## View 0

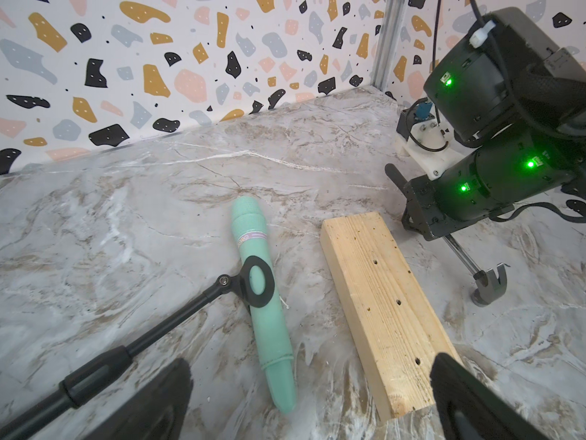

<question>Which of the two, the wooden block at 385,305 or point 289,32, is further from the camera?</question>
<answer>point 289,32</answer>
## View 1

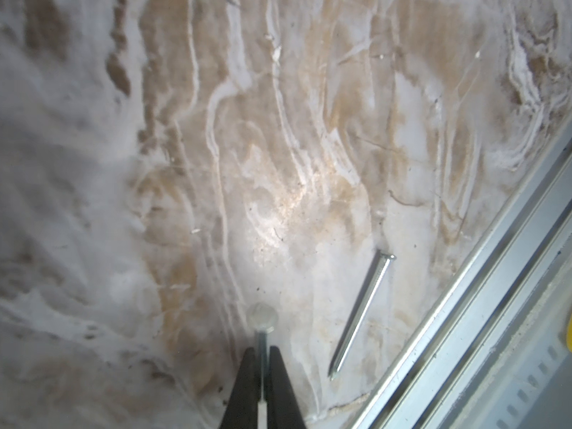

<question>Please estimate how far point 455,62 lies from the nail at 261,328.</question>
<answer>12.9 cm</answer>
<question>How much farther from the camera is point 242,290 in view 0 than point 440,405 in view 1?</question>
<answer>11.9 cm</answer>
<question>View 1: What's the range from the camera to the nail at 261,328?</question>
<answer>9.2 cm</answer>
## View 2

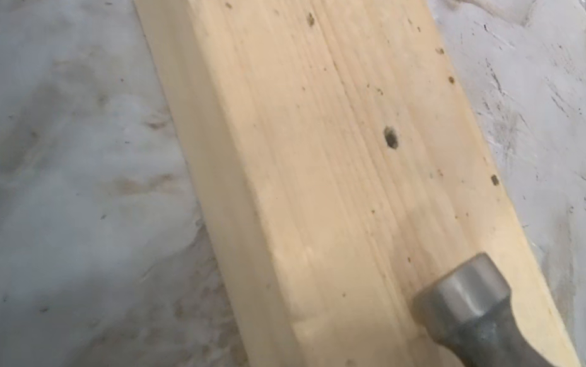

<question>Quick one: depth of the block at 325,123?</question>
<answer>10.5 cm</answer>
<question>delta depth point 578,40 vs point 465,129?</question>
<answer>11.5 cm</answer>
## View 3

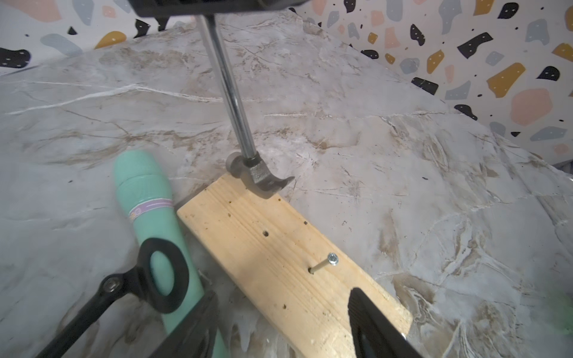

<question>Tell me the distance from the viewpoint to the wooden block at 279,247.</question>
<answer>17.2 cm</answer>
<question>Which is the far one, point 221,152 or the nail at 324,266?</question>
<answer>point 221,152</answer>
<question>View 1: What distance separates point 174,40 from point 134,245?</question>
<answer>5.9 cm</answer>
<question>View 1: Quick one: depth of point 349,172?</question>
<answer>9.8 cm</answer>
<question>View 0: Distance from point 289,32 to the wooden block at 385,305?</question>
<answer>54.9 cm</answer>
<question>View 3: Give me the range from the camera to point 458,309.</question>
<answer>20.3 cm</answer>
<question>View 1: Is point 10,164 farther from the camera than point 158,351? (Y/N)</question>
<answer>N</answer>
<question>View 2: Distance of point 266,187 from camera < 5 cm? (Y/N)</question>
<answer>N</answer>
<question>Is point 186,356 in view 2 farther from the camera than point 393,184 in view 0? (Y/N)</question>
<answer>N</answer>
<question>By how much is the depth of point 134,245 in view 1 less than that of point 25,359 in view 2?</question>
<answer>3.3 cm</answer>
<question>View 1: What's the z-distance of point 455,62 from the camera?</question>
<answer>11.0 cm</answer>
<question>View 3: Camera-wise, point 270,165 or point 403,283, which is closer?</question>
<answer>point 403,283</answer>
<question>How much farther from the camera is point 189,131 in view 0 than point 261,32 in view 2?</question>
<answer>40.1 cm</answer>
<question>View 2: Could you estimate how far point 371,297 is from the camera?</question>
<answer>9.3 cm</answer>
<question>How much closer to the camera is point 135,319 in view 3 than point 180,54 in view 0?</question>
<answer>30.0 cm</answer>
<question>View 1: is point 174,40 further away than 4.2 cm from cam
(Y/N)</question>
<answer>Y</answer>
